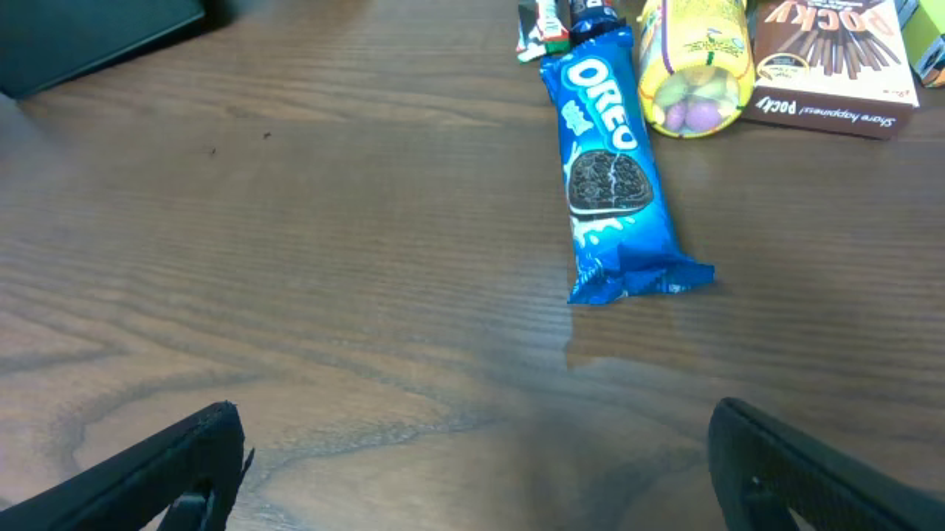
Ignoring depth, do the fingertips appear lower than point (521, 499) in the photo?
Nope

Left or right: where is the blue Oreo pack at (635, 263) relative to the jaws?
Right

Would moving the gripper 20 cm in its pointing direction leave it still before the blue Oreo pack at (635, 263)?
Nope

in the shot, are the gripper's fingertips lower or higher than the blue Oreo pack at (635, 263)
Lower

